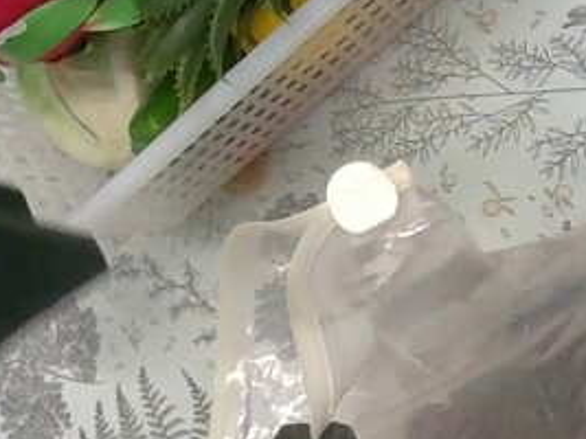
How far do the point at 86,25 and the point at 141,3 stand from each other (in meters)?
0.058

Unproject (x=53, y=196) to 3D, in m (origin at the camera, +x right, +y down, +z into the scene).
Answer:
(-0.127, -0.011, 0.468)

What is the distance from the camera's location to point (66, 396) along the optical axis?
20.57 inches

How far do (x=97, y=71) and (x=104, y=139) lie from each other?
3.4cm

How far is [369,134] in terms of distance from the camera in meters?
0.457

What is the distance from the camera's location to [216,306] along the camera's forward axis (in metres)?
0.482

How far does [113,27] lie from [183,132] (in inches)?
2.05

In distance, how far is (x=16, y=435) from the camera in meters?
0.536

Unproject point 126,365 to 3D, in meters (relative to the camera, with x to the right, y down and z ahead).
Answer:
(-0.098, 0.086, 0.504)

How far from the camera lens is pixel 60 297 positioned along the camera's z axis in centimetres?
22.0

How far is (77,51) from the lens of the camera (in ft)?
1.440

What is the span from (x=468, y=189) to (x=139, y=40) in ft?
0.552

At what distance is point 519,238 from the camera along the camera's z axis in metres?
0.403

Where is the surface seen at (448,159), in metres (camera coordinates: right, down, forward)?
(0.077, -0.029, 0.432)

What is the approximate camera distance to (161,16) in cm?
35.1

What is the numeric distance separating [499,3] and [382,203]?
10.72 inches

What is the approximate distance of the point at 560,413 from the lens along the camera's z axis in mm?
319

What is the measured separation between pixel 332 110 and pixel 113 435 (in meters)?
0.224
